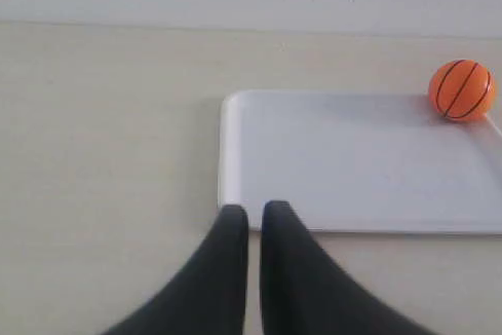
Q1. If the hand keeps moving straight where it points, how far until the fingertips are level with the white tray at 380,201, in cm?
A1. 25.6cm

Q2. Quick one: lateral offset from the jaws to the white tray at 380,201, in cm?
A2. 9.8cm to the right

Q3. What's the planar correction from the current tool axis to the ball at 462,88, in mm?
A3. 192mm to the right; 61mm down

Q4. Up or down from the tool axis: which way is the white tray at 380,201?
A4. down

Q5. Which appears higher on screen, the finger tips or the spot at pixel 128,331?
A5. the finger tips

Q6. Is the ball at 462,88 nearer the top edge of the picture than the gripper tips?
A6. yes

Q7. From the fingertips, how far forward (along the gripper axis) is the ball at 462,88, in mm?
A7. 356mm

